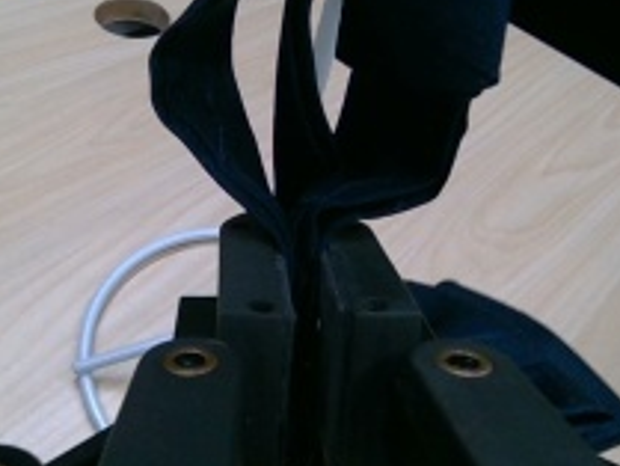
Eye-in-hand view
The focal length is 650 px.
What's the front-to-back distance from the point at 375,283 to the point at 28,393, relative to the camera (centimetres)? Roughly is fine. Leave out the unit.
15

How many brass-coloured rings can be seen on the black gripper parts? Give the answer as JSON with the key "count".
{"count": 2}

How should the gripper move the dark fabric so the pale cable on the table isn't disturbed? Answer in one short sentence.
Keep a firm grip on the fabric and lift it slowly, making sure it doesn't snag the cable.

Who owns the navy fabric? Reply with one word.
Unknown

